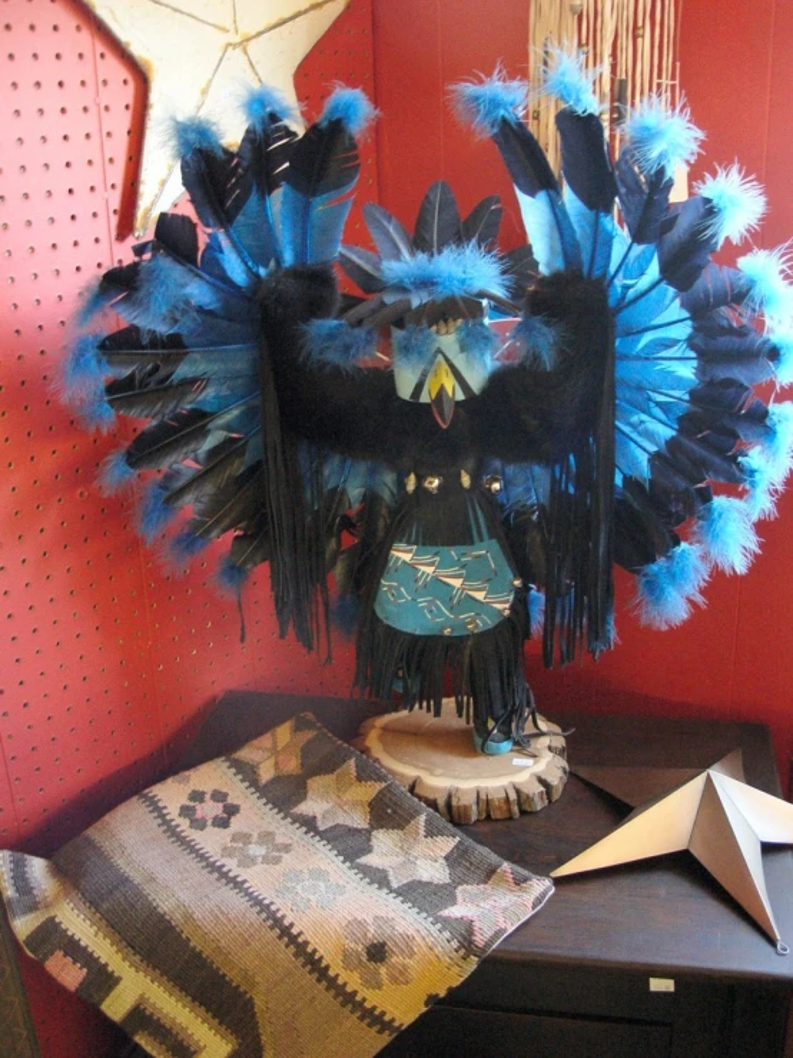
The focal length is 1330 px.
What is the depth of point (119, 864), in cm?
168.1
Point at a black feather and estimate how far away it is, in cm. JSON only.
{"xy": [215, 198], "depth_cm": 149.2}
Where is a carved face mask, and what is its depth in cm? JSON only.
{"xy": [443, 364], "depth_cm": 155.8}
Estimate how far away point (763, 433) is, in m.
1.623
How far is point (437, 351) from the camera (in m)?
1.544
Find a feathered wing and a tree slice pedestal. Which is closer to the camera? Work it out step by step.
Feathered wing: pixel (226, 351), depth ~ 158.5 cm
Tree slice pedestal: pixel (463, 768), depth ~ 179.4 cm
Compare the depths: 158.5 < 179.4
Closer: feathered wing
